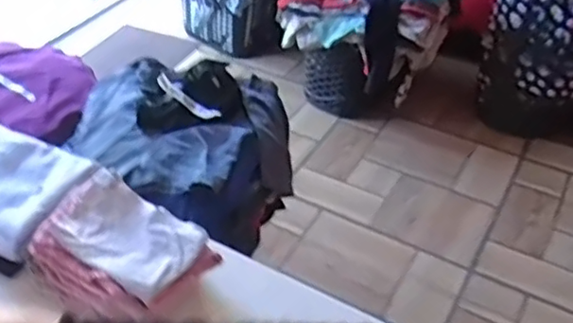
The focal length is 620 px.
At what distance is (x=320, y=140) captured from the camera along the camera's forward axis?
223.8 centimetres

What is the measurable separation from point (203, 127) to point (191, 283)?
439 mm

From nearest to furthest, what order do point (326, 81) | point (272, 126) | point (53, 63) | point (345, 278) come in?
point (272, 126) < point (53, 63) < point (345, 278) < point (326, 81)

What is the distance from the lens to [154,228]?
74.0 cm

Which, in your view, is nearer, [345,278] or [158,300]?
[158,300]

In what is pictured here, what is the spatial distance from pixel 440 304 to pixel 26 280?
1235 mm

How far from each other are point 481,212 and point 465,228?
0.320 feet

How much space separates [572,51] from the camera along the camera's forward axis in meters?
2.170

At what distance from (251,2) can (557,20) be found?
41.30 inches

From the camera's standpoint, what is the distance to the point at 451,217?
2025 mm

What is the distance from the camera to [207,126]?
1.125m

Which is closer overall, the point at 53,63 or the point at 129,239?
the point at 129,239

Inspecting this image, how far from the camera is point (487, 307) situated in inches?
68.61

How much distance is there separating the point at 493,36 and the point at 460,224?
0.688 m

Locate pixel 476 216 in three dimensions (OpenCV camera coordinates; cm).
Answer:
(57.1, 17.6, 204.2)

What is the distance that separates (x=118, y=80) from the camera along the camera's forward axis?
4.288ft

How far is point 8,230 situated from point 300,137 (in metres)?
1.589

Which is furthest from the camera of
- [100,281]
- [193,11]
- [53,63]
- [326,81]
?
[193,11]

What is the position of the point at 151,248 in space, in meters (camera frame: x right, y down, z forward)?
(-0.162, 0.104, 0.721)

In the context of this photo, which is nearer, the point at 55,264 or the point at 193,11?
the point at 55,264

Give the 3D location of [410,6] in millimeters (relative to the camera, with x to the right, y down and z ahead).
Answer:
(367, -472, 2052)

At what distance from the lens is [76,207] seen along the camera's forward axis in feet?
2.453

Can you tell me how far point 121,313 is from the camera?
2.181ft
